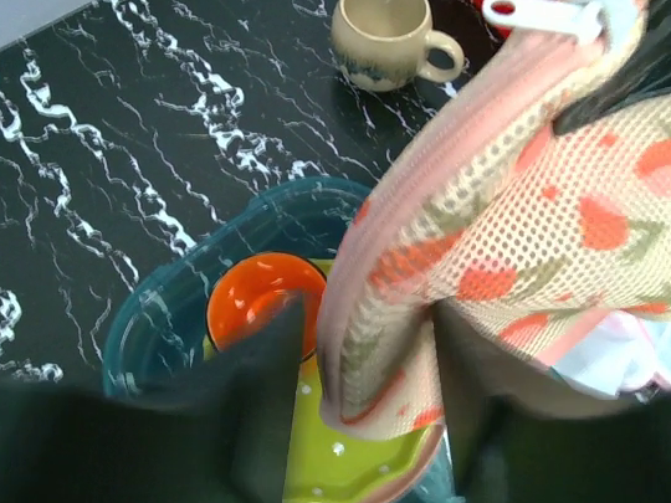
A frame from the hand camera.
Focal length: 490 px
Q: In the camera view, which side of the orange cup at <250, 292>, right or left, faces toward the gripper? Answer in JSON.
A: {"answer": "right"}
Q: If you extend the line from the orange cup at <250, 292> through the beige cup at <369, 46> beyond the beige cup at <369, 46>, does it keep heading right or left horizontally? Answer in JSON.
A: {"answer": "right"}
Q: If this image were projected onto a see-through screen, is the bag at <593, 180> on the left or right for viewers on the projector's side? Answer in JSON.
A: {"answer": "right"}
